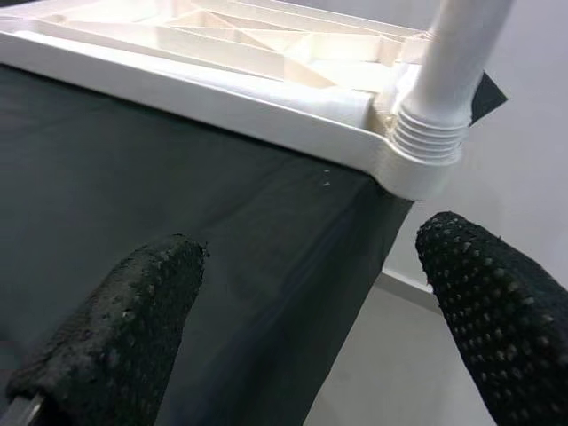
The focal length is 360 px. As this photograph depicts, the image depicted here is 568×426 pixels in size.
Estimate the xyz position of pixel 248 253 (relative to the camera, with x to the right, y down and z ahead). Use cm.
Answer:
(-2.3, 2.4, 21.7)

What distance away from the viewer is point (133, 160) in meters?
0.27

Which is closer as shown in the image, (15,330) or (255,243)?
(15,330)

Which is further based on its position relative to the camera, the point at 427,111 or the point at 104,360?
the point at 427,111

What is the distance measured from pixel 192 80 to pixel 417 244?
0.852 feet

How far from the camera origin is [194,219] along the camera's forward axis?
0.760 feet

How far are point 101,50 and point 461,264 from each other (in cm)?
37.4

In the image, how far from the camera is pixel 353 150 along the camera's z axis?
278mm

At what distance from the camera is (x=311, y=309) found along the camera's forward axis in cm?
21.5

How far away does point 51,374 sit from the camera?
5.1 centimetres

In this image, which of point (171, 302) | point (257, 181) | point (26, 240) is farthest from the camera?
point (257, 181)

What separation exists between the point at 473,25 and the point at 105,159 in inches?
9.96

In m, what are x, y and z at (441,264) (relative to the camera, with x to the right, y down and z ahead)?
(0.038, 0.013, 0.089)

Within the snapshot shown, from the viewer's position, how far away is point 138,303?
6.5 cm

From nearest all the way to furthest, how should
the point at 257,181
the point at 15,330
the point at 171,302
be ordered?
the point at 171,302
the point at 15,330
the point at 257,181

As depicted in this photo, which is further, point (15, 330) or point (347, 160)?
point (347, 160)

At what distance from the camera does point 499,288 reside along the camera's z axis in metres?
0.07

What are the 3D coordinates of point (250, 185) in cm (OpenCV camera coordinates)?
(-2.6, -2.0, 26.2)

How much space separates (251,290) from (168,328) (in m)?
0.12

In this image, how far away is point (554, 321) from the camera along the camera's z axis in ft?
0.20

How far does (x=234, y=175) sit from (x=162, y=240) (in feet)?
0.60

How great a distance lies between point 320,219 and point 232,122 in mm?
121

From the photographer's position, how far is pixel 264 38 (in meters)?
0.38
